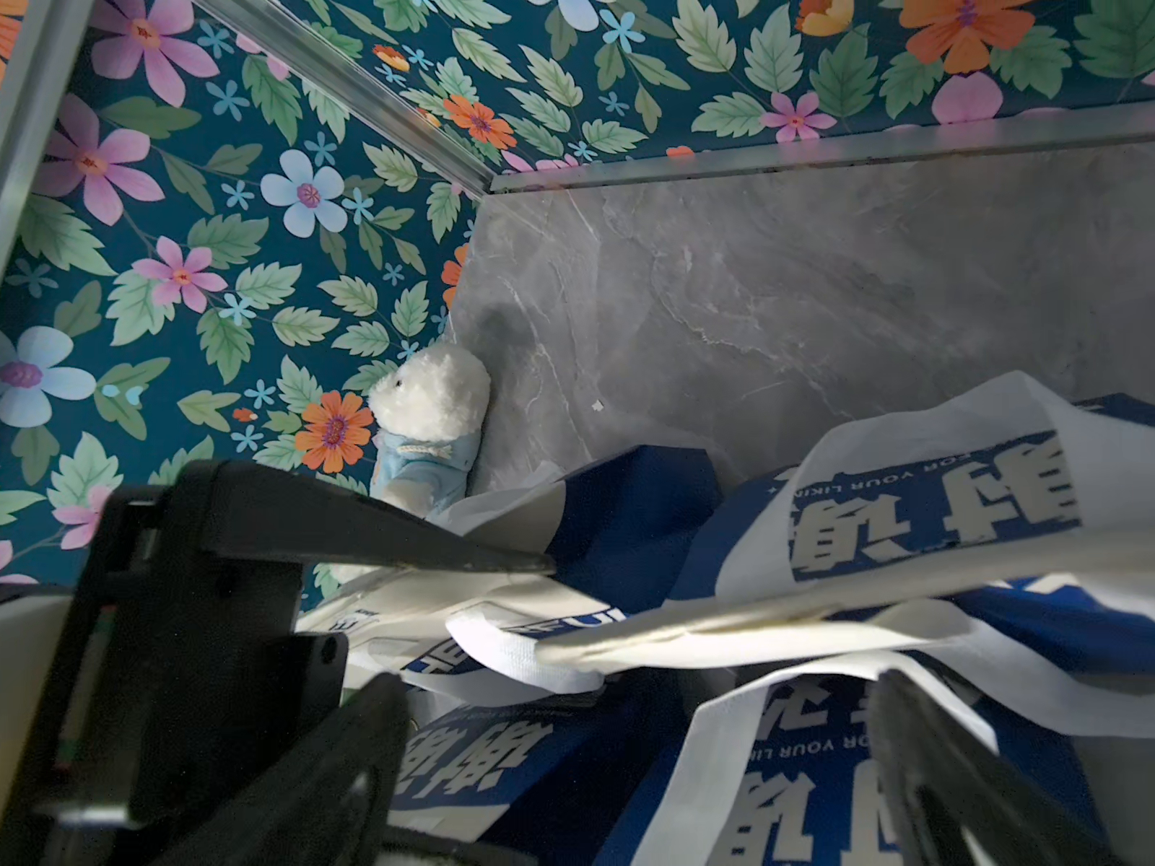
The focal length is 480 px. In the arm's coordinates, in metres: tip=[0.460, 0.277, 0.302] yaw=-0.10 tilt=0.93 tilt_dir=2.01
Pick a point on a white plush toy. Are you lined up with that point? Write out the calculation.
White plush toy: at (431, 405)
Spot straight below the gripper: (875, 618)
Gap right in the picture ≈ -0.371 m
Gap up in the picture ≈ 0.177 m
Picture right, in the arm's axes = (cos(yaw), sin(yaw)) = (cos(-0.10), sin(-0.10)) = (0.995, -0.100)
Picture up, in the arm's axes = (-sin(yaw), cos(yaw)) = (0.100, 0.995)
Move = gap right × picture right + gap up × picture up = -0.371 × (0.995, -0.100) + 0.177 × (0.100, 0.995) = (-0.351, 0.213) m
Goal = tip + move = (0.460, 0.277) + (-0.351, 0.213) = (0.109, 0.490) m
Length of the move = √((-0.351)² + 0.213²) = 0.411 m
Lined up (within 0.02 m)? 0.411 ≥ 0.02, so no
